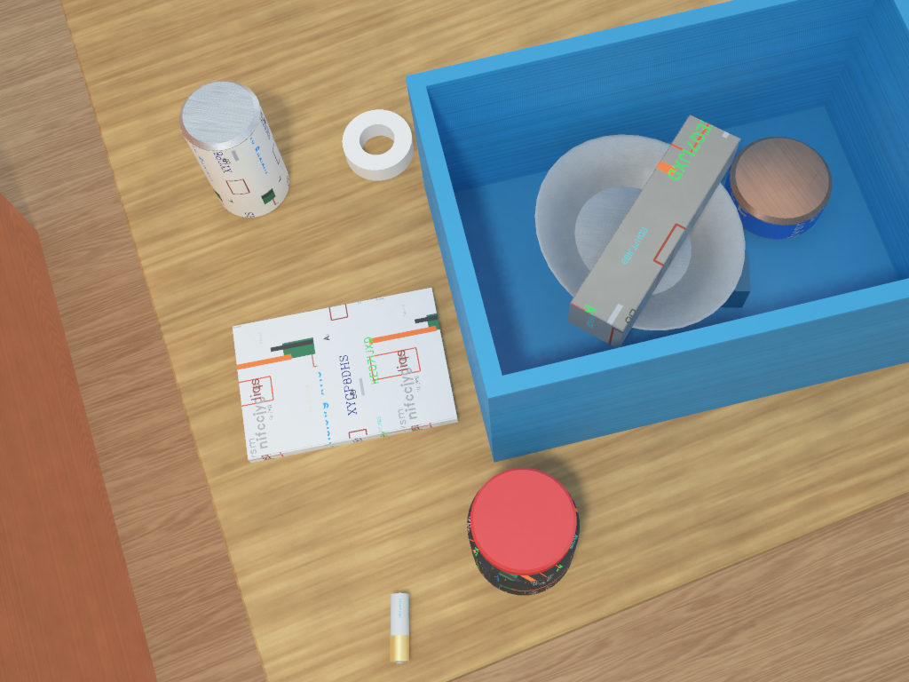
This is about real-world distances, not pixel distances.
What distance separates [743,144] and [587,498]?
1.155 feet

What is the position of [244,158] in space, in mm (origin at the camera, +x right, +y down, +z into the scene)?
(-170, -148, 848)

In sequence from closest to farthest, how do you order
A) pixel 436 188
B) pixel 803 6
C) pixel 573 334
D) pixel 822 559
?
1. pixel 436 188
2. pixel 803 6
3. pixel 573 334
4. pixel 822 559

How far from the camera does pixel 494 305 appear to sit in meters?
0.891

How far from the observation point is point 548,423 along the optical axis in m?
0.775

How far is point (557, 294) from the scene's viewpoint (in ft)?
2.924

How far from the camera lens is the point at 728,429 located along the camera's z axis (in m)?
0.844

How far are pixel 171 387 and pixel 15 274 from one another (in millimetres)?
274

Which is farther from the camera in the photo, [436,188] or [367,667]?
[367,667]

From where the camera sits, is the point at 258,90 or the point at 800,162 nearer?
the point at 800,162

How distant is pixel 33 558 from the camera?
116.7 centimetres

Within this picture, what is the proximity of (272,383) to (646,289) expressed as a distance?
1.043ft

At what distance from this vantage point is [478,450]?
2.787ft

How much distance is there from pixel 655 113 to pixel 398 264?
0.836ft

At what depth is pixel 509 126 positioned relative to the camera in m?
0.853

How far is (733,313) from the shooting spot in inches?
34.48

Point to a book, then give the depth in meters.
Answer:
[343, 375], 0.868 meters

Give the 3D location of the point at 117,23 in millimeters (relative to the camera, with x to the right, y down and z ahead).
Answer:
(-330, -311, 1024)

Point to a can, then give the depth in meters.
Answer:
(778, 186), 0.876 meters
